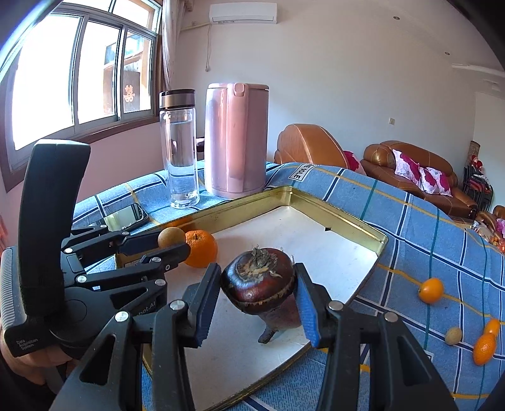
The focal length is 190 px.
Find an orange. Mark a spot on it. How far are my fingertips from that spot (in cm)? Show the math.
Where the fingertips would meet: pixel (256, 271), depth ≈ 12.9 cm
Orange: pixel (202, 243), depth ≈ 20.8 cm
Forward = object depth − fingertip depth = 20.8 − 12.9 = 7.9 cm
Right of the fingertips ≈ -5.9 cm
Down from the fingertips ≈ -0.8 cm
Distance = √(forward² + right² + down²) = √(7.9² + (-5.9)² + (-0.8)²) = 9.9 cm
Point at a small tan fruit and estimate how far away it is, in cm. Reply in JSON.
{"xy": [172, 236], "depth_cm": 16.8}
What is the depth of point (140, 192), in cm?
35.2
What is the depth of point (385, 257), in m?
0.242
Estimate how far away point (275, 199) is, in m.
0.329
